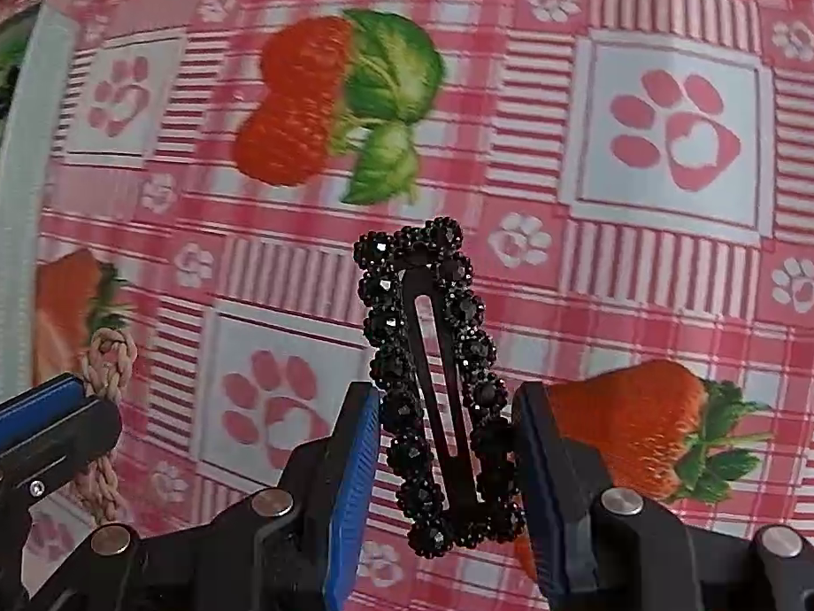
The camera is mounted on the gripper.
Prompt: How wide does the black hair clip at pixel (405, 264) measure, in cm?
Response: 2.6 centimeters.

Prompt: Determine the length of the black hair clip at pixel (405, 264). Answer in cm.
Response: 7.8 centimeters.

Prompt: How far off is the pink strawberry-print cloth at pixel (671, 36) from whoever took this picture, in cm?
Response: 17.8 centimeters.

